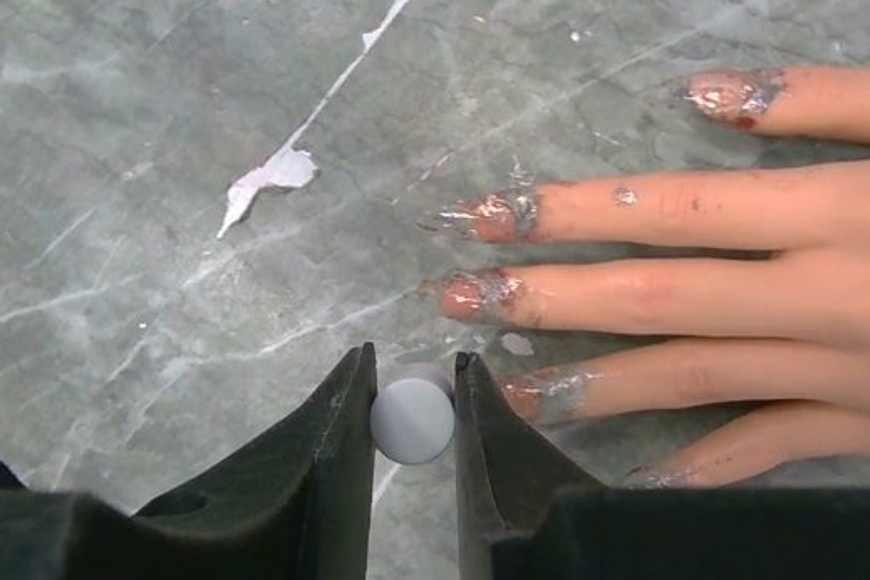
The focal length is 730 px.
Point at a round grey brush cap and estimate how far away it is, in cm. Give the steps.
Position in the image: (411, 409)
Edges: (412, 367), (412, 463)
Span in the image = 463 - 367 = 96 px
Real span: about 1.8 cm
Distance = focal length * real span / span in the image = 730 * 1.8 / 96 = 13.7 cm
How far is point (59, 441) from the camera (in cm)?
22.0
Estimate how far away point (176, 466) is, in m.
0.21
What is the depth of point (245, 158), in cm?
20.8
